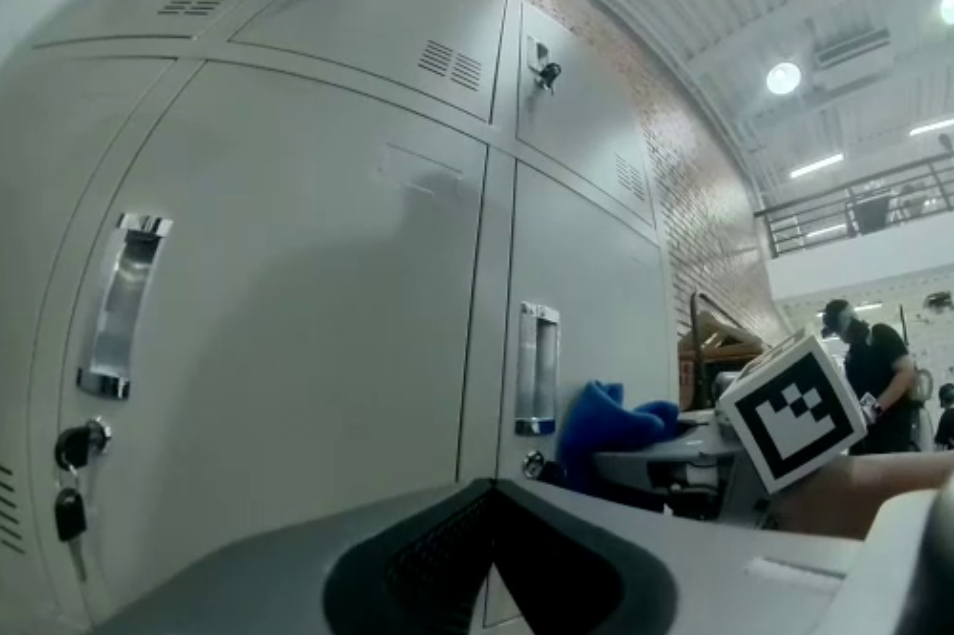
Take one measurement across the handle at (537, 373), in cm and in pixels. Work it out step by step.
Actual size ~ 10.9 cm
Edges: (534, 436), (541, 305)
Size in pixels = sqrt((541 - 534)**2 + (436 - 305)**2) = 131 px
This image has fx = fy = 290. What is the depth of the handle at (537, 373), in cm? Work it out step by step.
Distance from the camera = focal length * actual size / size in pixels = 290 * 10.9 / 131 = 24.1 cm
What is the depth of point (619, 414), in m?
0.202
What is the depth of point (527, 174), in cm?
25.9
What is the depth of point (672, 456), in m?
0.165
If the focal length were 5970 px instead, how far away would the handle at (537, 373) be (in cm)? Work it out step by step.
Distance from the camera = focal length * actual size / size in pixels = 5970 * 10.9 / 131 = 496.7 cm
